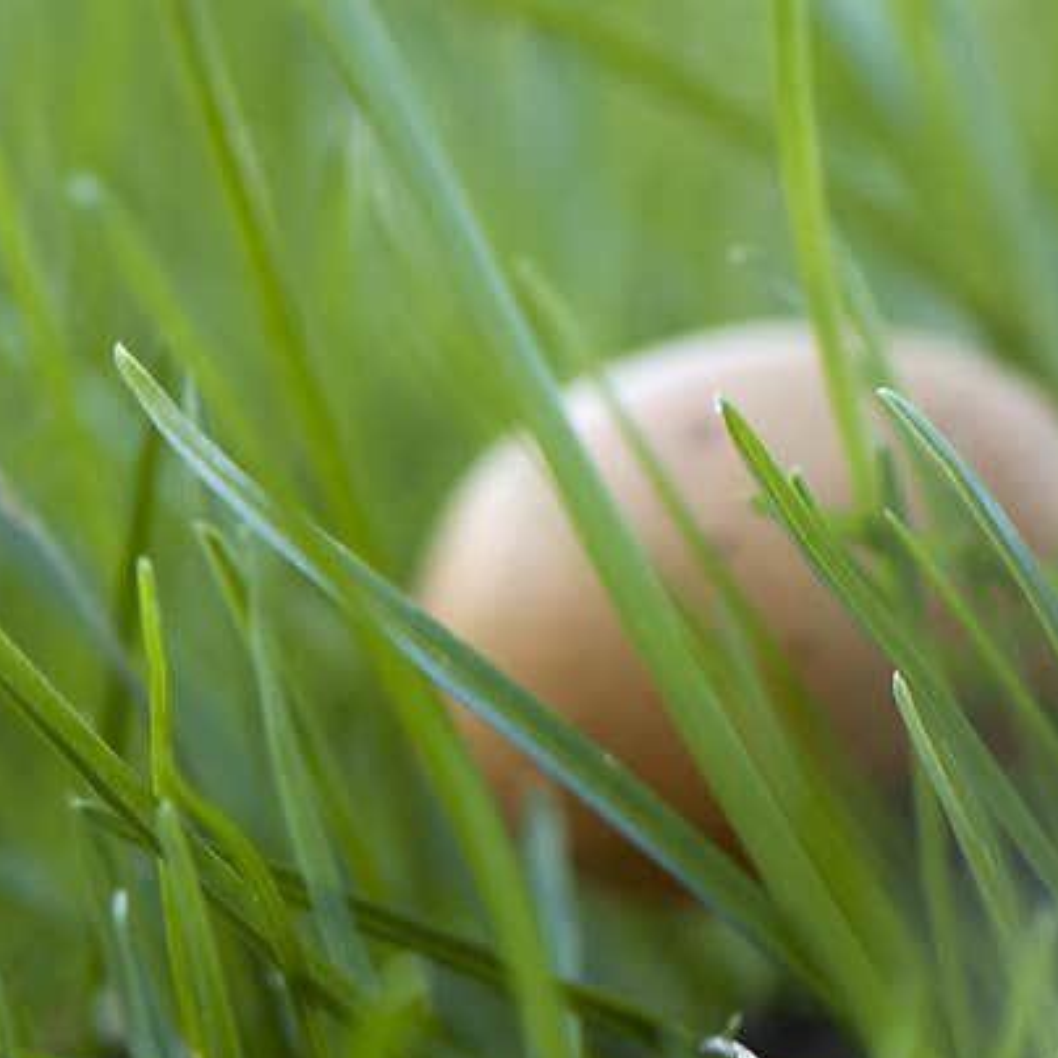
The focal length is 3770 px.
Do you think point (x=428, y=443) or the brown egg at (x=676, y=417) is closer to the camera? That's the brown egg at (x=676, y=417).
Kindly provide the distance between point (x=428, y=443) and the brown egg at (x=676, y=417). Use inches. About 2.8 in apart.
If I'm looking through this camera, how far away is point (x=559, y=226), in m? Depth: 0.366 m.
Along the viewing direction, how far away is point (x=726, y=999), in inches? Depth: 11.6 in.
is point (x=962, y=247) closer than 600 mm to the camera yes
